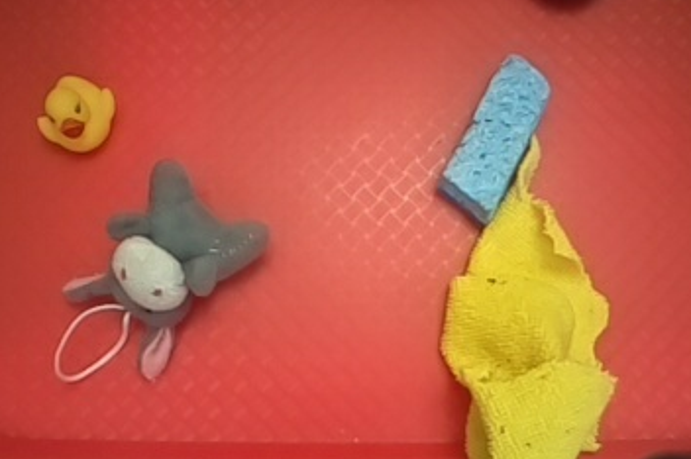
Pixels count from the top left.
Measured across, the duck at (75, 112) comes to 29 millimetres.
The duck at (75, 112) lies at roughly 276 millimetres from the camera.
